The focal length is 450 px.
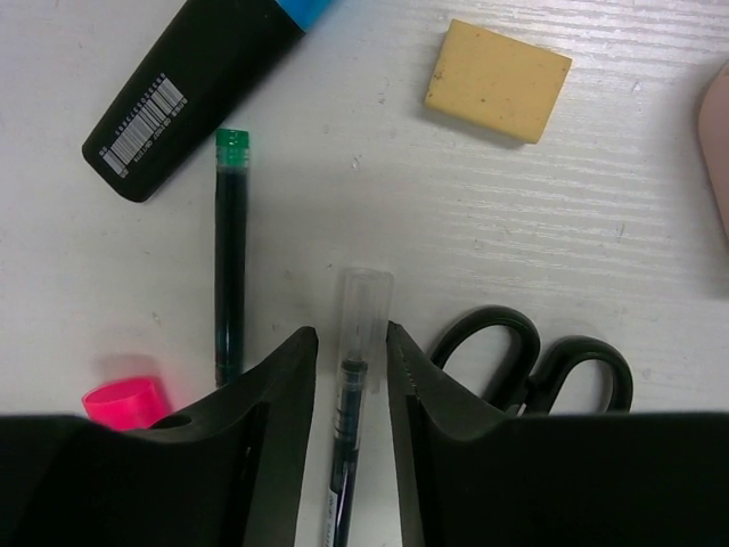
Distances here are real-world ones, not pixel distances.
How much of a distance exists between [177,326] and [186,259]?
26 mm

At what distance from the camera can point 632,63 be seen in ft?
0.392

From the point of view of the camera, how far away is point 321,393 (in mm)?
160

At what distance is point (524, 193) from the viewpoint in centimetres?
13.3

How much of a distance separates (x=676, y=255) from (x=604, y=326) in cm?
2.9

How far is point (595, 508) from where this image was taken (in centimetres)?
3.0

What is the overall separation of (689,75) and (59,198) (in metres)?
0.193

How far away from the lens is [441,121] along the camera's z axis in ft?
0.423

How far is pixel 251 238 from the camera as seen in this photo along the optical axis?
14.5cm

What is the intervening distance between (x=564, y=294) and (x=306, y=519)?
5.13 inches

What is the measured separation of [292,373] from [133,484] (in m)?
0.061

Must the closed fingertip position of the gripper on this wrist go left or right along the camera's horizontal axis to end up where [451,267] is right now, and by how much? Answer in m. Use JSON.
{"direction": "right", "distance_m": 0.032}

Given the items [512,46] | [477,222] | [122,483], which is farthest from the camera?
[477,222]

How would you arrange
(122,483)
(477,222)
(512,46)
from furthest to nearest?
(477,222)
(512,46)
(122,483)

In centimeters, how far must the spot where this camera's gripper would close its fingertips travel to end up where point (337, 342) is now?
0.8

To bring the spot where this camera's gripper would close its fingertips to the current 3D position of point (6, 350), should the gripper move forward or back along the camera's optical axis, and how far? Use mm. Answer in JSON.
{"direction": "forward", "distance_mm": 20}

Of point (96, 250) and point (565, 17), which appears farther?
point (96, 250)

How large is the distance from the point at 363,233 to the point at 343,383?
2.04 inches

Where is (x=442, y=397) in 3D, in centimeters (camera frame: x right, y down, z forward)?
(1.4, 2.3, 8.6)

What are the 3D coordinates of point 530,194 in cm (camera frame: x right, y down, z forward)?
(4.8, -2.4, 13.2)

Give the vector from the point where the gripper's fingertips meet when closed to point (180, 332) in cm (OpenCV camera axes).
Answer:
(-6.1, 0.0, 0.9)

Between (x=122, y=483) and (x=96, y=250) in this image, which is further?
(x=96, y=250)

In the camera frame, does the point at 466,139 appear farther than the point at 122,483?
Yes

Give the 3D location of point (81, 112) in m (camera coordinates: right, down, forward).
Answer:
(-0.089, -0.051, 0.139)

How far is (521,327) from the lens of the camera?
140mm

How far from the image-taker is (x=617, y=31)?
118 millimetres

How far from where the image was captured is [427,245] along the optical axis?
5.52 inches
